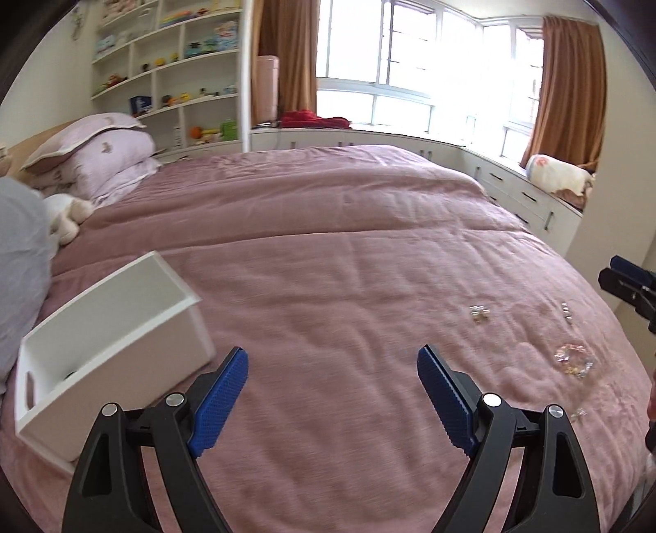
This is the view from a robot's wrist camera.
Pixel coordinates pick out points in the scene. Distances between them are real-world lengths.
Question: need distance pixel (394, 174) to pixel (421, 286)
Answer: approximately 46.1 cm

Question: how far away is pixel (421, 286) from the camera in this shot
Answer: approximately 37.3 cm

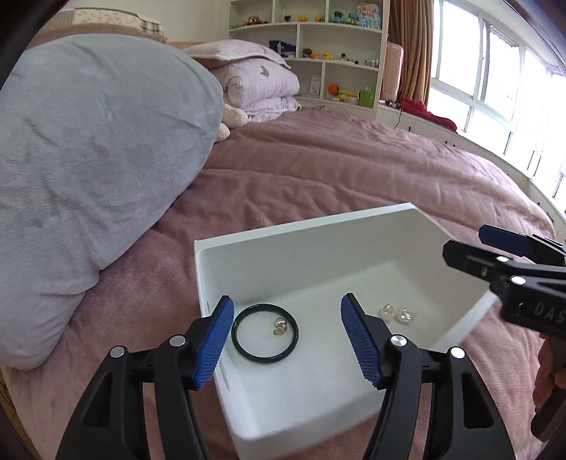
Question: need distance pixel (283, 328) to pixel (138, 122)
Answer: approximately 29.8 cm

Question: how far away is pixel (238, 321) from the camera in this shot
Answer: approximately 23.1 cm

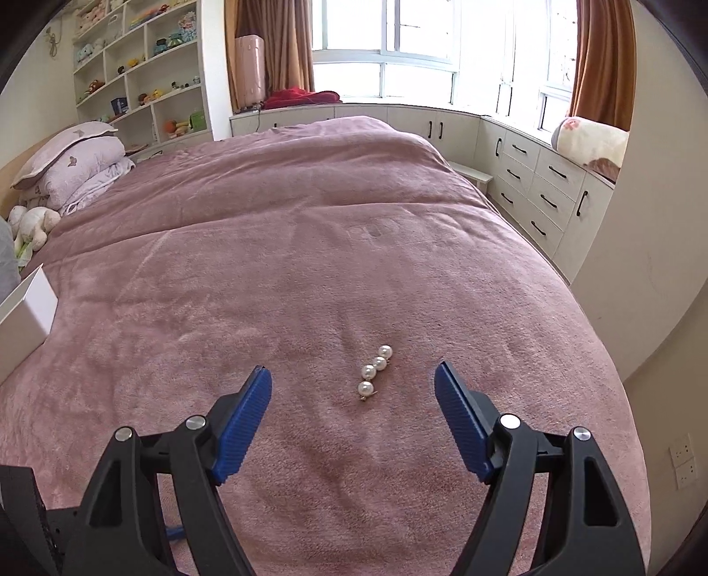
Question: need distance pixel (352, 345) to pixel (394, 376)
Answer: approximately 4.6 cm

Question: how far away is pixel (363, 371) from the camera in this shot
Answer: approximately 20.7 cm

